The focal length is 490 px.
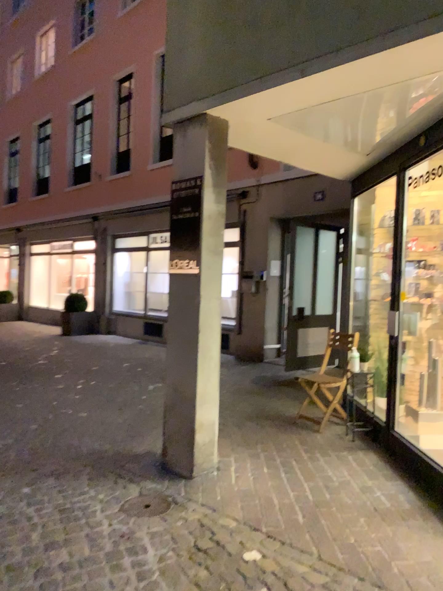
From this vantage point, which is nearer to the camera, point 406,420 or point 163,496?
point 163,496

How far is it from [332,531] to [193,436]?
1055mm

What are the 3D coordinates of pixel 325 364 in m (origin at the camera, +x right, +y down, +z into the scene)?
(1.03, 0.75, 4.85)

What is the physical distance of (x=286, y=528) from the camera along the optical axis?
2.63 metres

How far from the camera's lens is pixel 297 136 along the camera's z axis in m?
3.51

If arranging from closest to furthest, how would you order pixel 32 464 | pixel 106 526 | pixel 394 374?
1. pixel 106 526
2. pixel 32 464
3. pixel 394 374

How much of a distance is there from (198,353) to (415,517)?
62.6 inches

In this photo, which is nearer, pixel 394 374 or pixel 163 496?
pixel 163 496

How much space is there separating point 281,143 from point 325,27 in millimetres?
1254

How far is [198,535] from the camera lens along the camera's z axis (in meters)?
2.54

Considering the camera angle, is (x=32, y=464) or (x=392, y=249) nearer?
(x=32, y=464)

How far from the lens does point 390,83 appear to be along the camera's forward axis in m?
2.55

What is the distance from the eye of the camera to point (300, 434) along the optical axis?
4.32m

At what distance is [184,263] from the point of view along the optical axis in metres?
3.21

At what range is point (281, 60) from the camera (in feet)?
8.80

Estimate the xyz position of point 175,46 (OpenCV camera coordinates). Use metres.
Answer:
(-0.31, -1.65, 3.35)

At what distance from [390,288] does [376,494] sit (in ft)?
5.10

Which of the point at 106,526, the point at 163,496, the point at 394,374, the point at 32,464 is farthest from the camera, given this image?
the point at 394,374

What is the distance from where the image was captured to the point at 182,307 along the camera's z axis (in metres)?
3.25

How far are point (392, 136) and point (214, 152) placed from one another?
1.23 metres

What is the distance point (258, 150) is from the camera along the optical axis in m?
3.89

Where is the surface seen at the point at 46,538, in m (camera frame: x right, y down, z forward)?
(-0.89, 1.27, 2.51)

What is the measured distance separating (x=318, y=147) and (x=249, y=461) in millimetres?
2410
